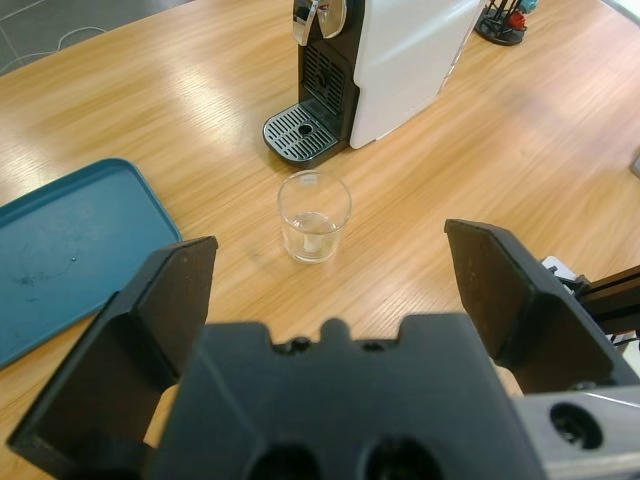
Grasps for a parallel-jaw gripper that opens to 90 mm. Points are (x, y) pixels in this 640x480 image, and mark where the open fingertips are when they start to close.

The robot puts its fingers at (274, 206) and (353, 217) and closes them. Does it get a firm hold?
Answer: Yes

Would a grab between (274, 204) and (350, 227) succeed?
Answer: Yes

